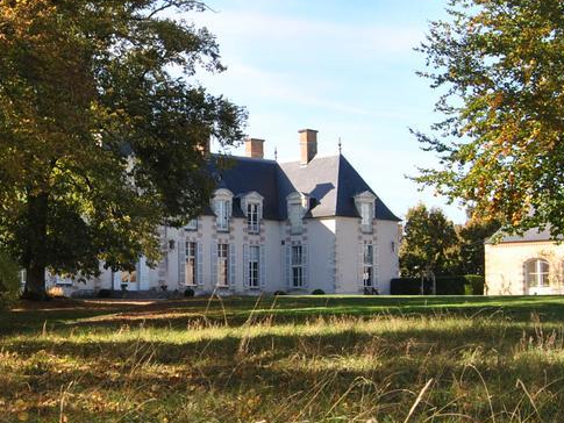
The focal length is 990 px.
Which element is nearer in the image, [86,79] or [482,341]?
[482,341]

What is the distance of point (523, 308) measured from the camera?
19.3 m

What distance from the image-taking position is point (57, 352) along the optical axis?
400 inches

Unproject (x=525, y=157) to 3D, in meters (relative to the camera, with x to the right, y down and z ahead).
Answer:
(3.64, -0.81, 15.98)

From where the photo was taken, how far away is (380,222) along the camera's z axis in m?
54.9

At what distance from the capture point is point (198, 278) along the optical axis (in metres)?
50.9

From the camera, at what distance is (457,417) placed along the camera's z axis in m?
5.68

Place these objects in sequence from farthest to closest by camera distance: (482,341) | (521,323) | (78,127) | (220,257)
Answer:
(220,257) → (78,127) → (521,323) → (482,341)

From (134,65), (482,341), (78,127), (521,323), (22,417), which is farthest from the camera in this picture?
(134,65)

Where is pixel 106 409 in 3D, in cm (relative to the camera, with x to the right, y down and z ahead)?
(-109, 123, 606)

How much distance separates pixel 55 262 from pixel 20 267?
134cm

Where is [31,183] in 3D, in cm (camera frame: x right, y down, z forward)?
(-472, -55, 1838)

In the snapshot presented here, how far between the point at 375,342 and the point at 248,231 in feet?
146

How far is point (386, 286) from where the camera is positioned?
5453cm

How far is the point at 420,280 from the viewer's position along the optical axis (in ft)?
166

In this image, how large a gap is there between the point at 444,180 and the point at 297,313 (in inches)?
130

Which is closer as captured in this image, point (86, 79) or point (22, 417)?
point (22, 417)

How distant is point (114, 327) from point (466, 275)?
122 feet

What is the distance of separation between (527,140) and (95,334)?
23.5 feet

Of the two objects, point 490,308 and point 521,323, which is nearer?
point 521,323

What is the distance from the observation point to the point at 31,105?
15905 millimetres

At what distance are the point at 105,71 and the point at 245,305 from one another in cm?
786

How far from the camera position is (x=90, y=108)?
17.5m
